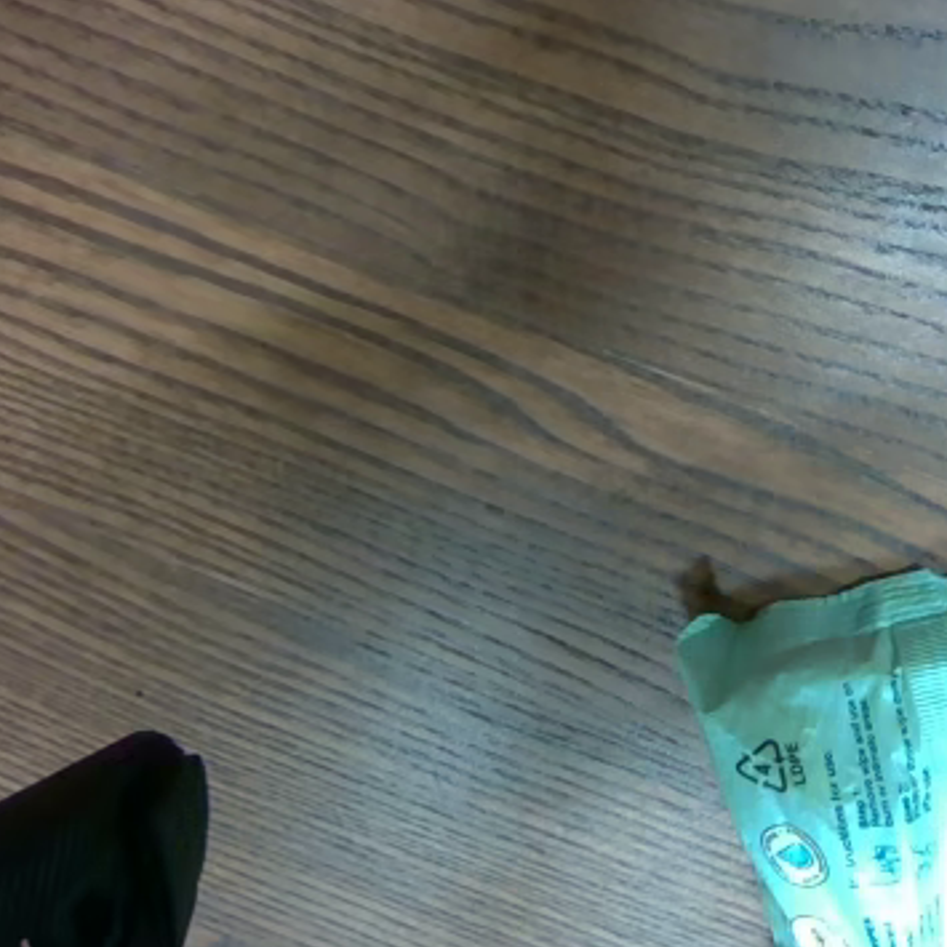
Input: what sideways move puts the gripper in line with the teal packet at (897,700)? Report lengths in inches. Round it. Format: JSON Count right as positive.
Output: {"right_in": 2}
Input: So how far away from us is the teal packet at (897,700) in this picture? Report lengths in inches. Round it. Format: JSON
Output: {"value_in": 6}
